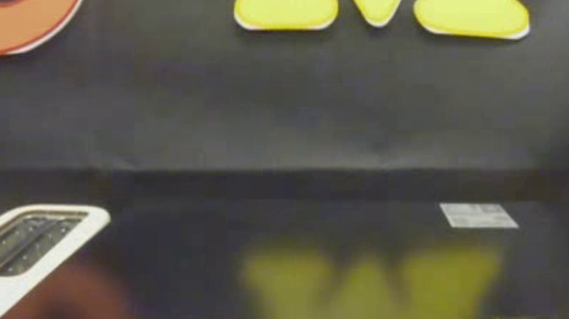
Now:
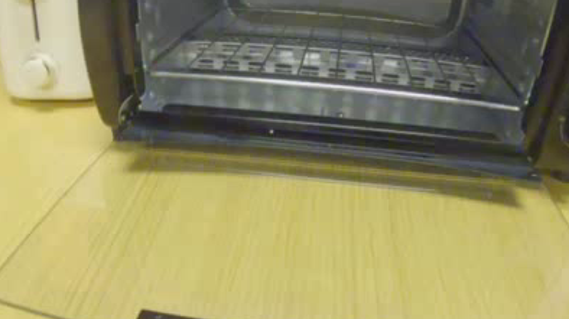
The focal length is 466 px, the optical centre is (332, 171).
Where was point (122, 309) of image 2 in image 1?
out of view
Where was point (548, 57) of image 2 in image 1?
out of view
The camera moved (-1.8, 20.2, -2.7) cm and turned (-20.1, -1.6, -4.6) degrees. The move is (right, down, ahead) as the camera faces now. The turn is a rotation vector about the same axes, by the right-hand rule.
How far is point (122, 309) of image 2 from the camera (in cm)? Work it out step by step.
In image 1: out of view, so can't triangulate
Depth ≈ 18.0 cm
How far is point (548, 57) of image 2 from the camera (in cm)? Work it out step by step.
In image 1: out of view, so can't triangulate
Depth ≈ 25.0 cm
